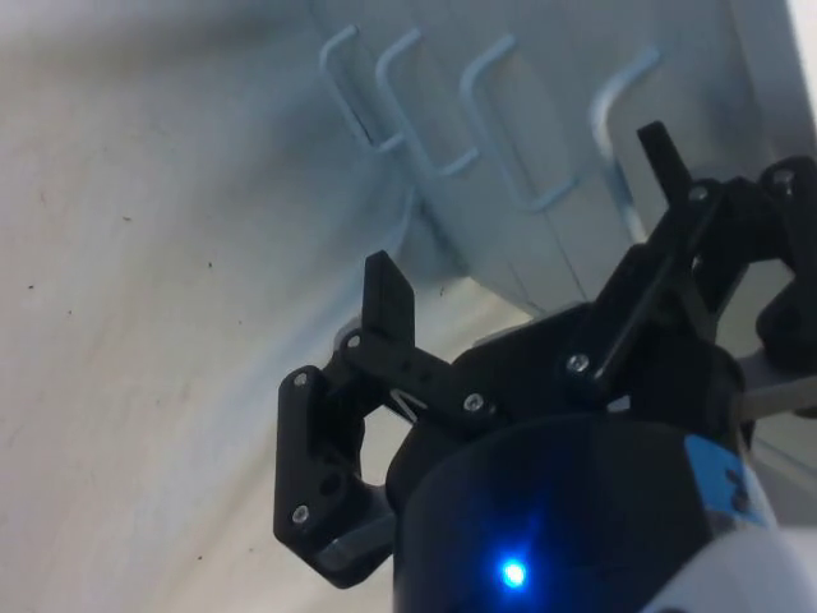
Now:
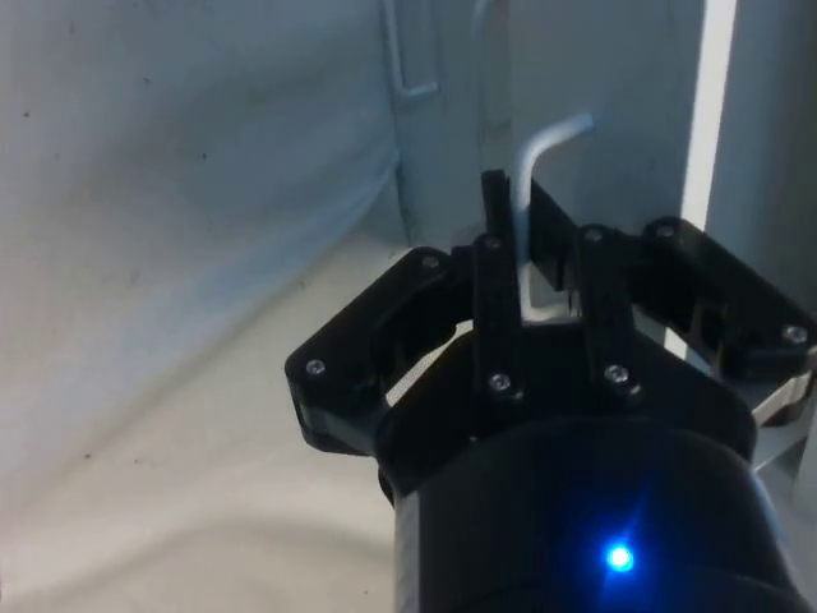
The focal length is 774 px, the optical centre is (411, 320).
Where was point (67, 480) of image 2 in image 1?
[191, 580]
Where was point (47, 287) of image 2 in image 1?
[109, 424]
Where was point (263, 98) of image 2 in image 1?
[249, 193]
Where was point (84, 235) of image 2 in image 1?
[125, 370]
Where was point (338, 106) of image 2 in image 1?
[330, 171]
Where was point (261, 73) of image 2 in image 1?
[237, 171]
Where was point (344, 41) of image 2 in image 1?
[311, 109]
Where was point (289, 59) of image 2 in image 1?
[260, 147]
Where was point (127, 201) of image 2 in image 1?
[152, 328]
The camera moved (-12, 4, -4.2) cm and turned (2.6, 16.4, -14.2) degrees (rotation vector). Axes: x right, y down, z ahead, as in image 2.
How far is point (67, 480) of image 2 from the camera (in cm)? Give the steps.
Match in image 1: (191, 580)
Lens distortion: small
Corrected for the turn = (191, 580) rotated by (-2.6, -16.4, 14.2) degrees = (-158, 559)
Shift in x = -158 - 67 = -225 px
Pixels from centre = -158 - 411 = -569 px
Depth = (focal length * move right - pixels from centre * move ahead) / shift = (774 * (-12) - (-569) * (-4.2)) / (-225) = (-9288 - 2389.8) / (-225) = -11677.8 / (-225) = 51.9 cm
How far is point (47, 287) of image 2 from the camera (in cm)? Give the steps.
Match in image 1: (109, 424)
Lens distortion: small
Corrected for the turn = (109, 424) rotated by (-2.6, -16.4, 14.2) degrees = (-214, 359)
Shift in x = -214 - 47 = -261 px
Pixels from centre = -214 - 411 = -625 px
Depth = (focal length * move right - pixels from centre * move ahead) / shift = (774 * (-12) - (-625) * (-4.2)) / (-261) = (-9288 - 2625) / (-261) = -11913 / (-261) = 45.6 cm
